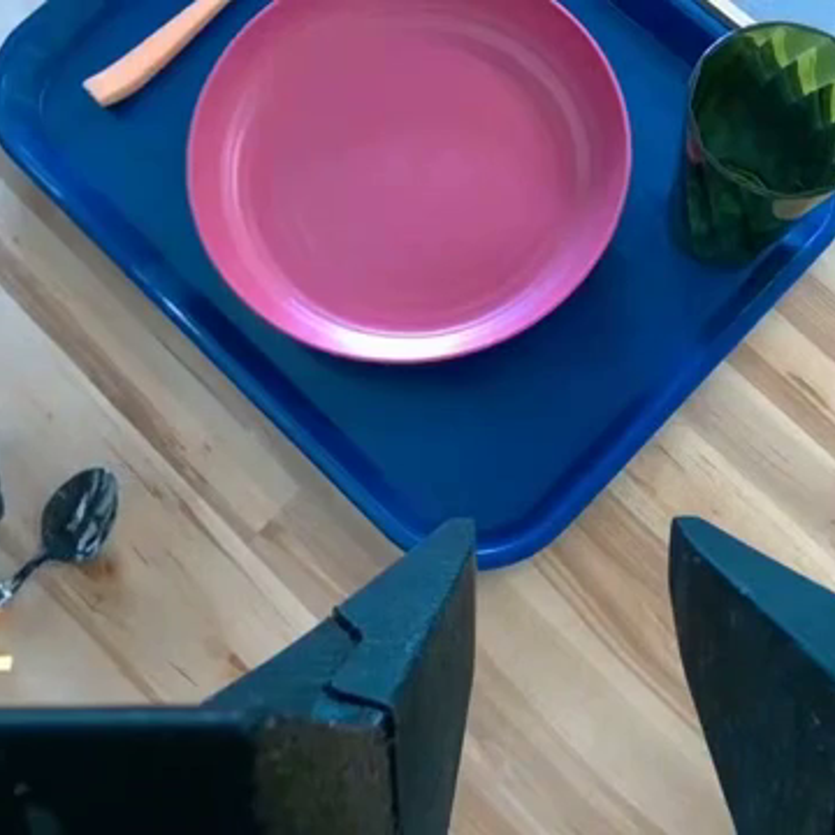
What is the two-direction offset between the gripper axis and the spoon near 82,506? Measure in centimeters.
Left by 25 cm, then down by 13 cm.

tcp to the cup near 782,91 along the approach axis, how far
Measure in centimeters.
31 cm.

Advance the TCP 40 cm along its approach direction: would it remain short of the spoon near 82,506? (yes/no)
No.

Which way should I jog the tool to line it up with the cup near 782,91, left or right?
Right.

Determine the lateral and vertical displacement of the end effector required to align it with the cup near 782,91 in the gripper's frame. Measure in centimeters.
Right by 12 cm, then up by 8 cm.

